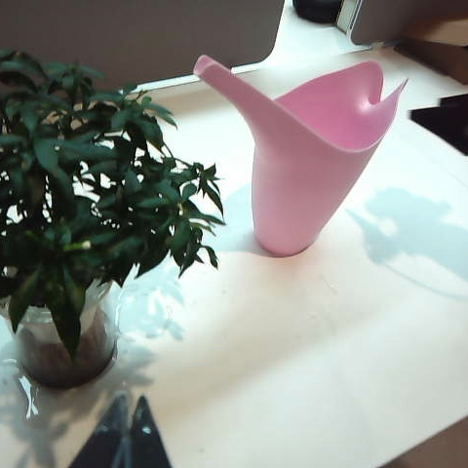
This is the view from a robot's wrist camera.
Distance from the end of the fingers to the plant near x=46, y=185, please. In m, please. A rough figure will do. 0.15m
